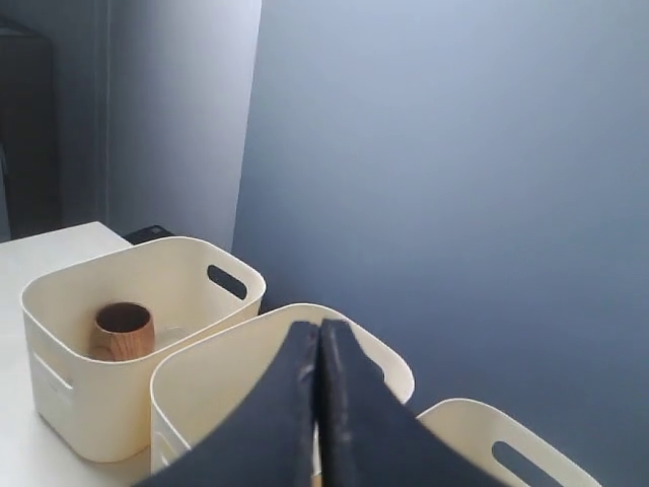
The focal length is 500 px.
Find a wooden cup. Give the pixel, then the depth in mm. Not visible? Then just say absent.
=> (125,331), 617 millimeters
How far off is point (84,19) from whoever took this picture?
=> 1431 millimeters
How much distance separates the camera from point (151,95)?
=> 1337 millimeters
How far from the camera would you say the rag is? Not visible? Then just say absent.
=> absent
